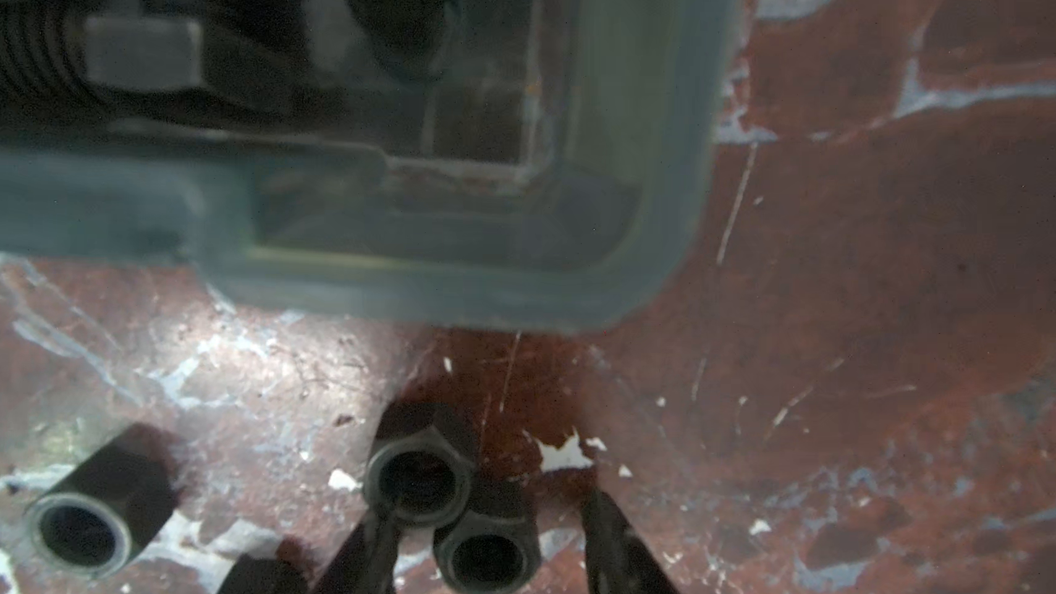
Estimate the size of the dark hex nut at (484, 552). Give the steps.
Physical size ≈ 2.3 cm
Edge pixels: (454, 590), (526, 502)
Size in the image = √((526 − 454)² + (590 − 502)²) = 114 px
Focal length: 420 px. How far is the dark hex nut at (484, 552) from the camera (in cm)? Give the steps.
Distance from the camera = focal length × physical size / size in the image = 420 × 2.3 / 114 = 8.5 cm
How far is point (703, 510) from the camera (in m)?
0.098
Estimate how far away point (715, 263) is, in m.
0.082
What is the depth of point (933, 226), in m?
0.081
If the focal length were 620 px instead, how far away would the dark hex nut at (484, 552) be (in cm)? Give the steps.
Distance from the camera = focal length × physical size / size in the image = 620 × 2.3 / 114 = 12.5 cm
